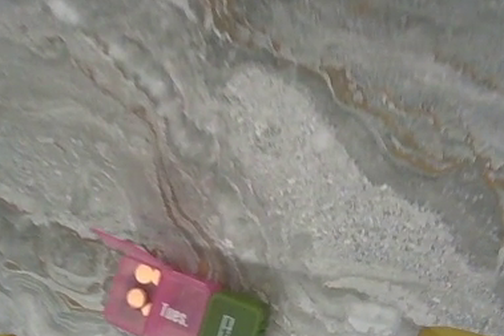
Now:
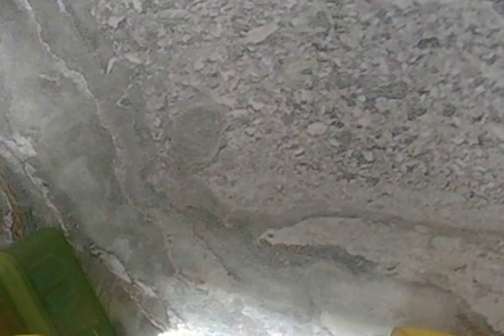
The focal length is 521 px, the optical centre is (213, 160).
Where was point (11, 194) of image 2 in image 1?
[219, 263]
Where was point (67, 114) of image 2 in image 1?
[248, 231]
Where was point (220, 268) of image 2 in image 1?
[307, 297]
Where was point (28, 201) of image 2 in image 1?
[226, 266]
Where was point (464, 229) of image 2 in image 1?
[402, 282]
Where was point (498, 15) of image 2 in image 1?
[409, 205]
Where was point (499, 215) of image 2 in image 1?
[414, 277]
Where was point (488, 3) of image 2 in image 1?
[405, 201]
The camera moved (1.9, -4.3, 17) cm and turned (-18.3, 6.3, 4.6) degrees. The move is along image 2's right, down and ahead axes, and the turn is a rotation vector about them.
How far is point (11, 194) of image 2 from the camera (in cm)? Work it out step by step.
In image 1: (219, 263)
Lens distortion: small
With the camera's turn undone = (219, 263) rotated by (18.3, -6.3, -4.6) degrees = (163, 97)
Shift in x = 163 - 11 = 152 px
Pixels from centre = 163 - 213 = -50 px
Depth = (focal length × move right - pixels from centre × move ahead) / shift = (521 × 1.9 - (-50) × 17) / 152 = (989.9 - (-850)) / 152 = 1839.9 / 152 = 12.1 cm
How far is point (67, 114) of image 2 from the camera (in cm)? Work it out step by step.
In image 1: (248, 231)
Lens distortion: small
With the camera's turn undone = (248, 231) rotated by (18.3, -6.3, -4.6) degrees = (189, 62)
Shift in x = 189 - 67 = 122 px
Pixels from centre = 189 - 213 = -24 px
Depth = (focal length × move right - pixels from centre × move ahead) / shift = (521 × 1.9 - (-24) × 17) / 122 = (989.9 - (-408)) / 122 = 1397.9 / 122 = 11.5 cm
